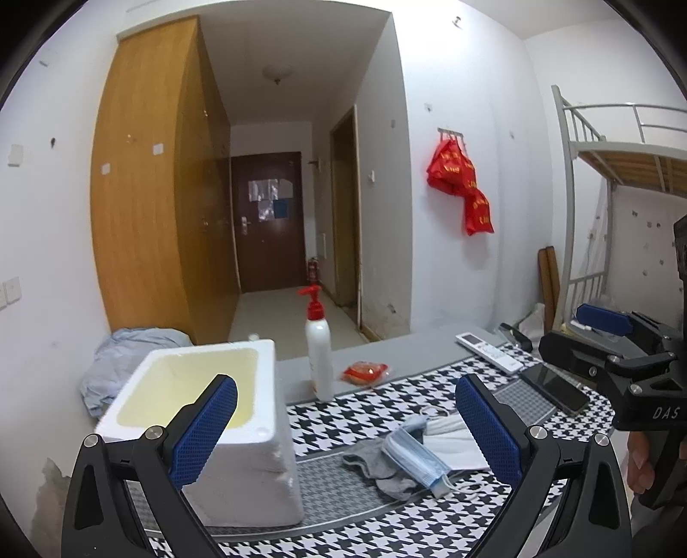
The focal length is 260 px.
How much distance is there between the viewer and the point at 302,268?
393.7 centimetres

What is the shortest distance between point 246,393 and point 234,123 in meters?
4.017

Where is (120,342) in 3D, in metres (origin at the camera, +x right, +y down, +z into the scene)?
(-1.244, 0.245, 1.055)

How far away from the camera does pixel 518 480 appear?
0.170 ft

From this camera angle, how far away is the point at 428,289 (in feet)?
5.068

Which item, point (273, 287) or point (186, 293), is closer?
point (186, 293)

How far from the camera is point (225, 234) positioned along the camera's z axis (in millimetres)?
2823

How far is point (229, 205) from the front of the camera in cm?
331.1

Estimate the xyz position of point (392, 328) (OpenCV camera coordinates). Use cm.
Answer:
(32.6, 20.7, 182.1)

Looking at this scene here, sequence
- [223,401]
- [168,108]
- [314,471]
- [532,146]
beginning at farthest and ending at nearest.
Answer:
[532,146] → [168,108] → [314,471] → [223,401]

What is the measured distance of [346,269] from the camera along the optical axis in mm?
2970

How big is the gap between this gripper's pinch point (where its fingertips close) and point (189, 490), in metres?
0.204

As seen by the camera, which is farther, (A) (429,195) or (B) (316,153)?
(B) (316,153)

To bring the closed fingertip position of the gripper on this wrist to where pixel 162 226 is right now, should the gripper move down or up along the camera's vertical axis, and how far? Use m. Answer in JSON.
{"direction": "up", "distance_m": 0.406}

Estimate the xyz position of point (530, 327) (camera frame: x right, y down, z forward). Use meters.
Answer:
(1.471, 0.232, 1.724)

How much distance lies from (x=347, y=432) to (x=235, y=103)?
136.04 inches

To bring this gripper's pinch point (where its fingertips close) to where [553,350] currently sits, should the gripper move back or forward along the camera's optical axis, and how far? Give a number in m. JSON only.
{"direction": "back", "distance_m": 0.021}

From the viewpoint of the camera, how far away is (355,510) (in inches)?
9.21

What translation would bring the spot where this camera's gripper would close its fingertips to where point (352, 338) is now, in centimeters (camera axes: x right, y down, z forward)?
(6.3, 31.8, 216.5)

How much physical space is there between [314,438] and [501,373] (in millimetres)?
390

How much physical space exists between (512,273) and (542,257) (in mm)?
450

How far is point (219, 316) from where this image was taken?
204.1cm

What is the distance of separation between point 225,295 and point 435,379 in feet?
8.089

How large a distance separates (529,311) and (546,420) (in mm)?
1914

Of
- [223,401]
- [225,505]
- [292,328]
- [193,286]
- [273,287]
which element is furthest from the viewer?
[273,287]

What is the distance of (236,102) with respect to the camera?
2.298 meters

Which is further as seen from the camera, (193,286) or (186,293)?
(193,286)
